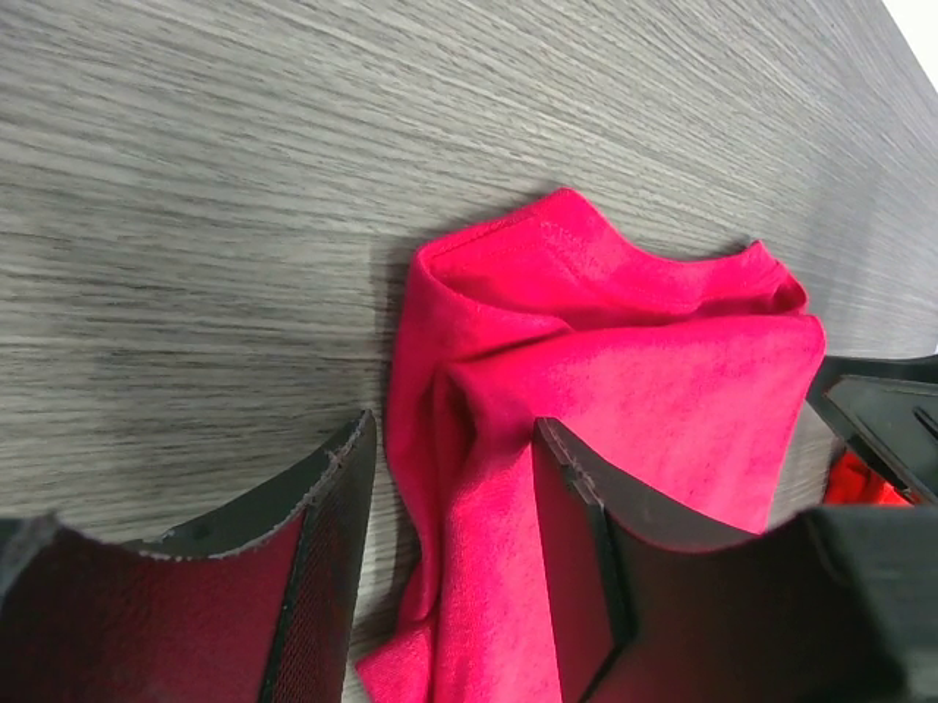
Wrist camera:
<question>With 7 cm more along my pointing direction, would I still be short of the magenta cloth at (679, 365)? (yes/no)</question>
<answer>No</answer>
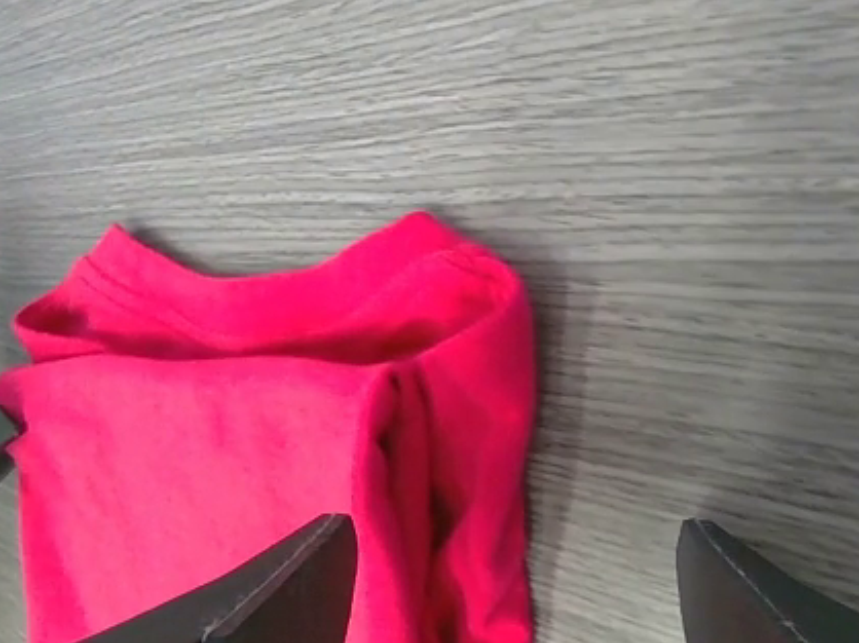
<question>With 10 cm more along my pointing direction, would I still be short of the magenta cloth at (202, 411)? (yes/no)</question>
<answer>No</answer>
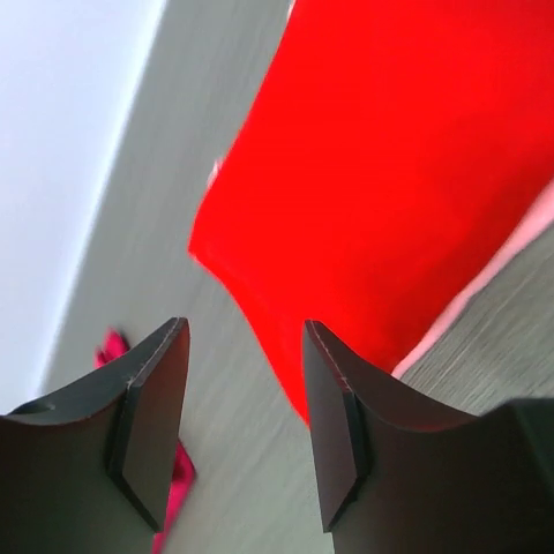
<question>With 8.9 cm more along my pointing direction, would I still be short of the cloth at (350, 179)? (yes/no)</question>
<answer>Yes</answer>
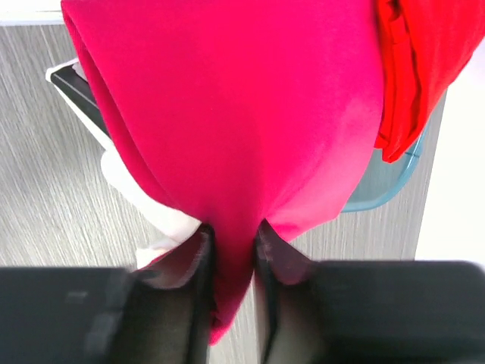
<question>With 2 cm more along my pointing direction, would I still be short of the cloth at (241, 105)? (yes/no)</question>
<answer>Yes</answer>
